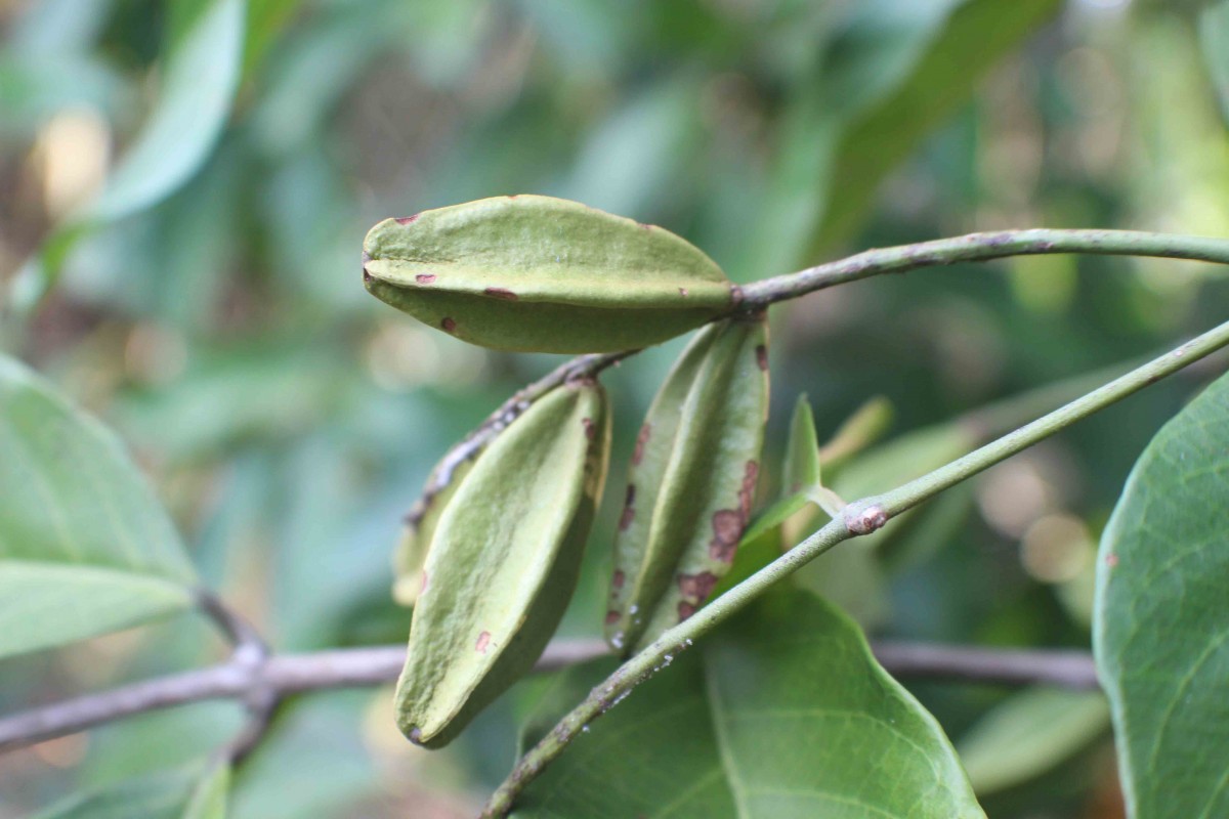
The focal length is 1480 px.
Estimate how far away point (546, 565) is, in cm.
13.5
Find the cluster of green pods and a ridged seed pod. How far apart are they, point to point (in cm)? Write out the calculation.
Cluster of green pods: at (563, 439), depth ≈ 14.2 cm
Ridged seed pod: at (543, 276), depth ≈ 13.3 cm
Difference across the image ≈ 1.5 cm
Depth difference = 14.2 − 13.3 = 0.9 cm
Distance = √(difference across the image² + depth difference²) = √(1.5² + 0.9²) = 1.7 cm
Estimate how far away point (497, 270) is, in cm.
13.3
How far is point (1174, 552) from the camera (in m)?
0.123
